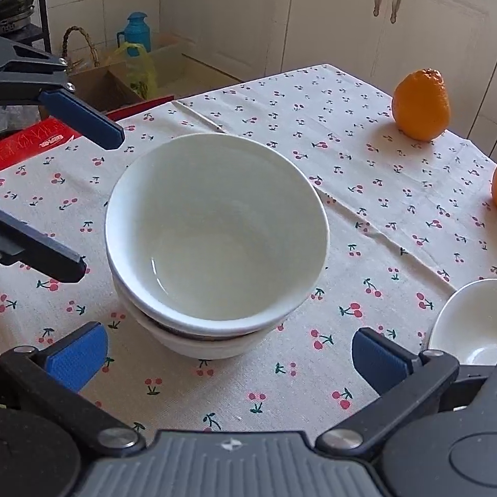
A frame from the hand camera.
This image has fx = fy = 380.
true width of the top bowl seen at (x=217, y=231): 4 inches
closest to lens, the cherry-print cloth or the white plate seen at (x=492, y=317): the white plate
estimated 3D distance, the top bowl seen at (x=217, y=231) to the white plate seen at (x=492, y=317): 9 inches
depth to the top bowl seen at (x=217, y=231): 9 inches
